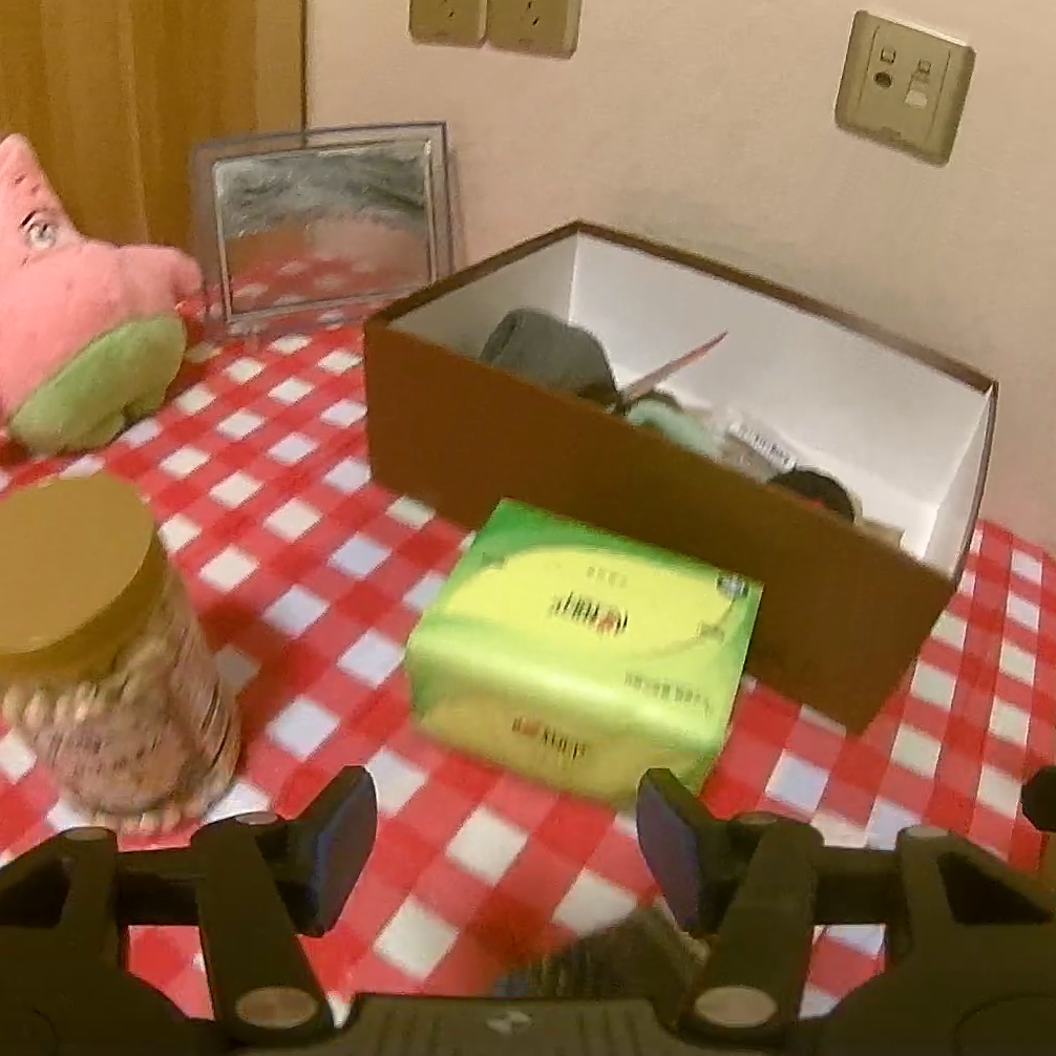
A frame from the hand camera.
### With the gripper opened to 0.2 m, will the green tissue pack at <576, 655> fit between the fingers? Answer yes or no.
yes

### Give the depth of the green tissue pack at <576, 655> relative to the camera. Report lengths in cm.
30.4 cm

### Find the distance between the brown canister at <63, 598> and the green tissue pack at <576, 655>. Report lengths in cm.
19.3 cm

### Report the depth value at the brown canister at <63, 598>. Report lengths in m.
0.240 m

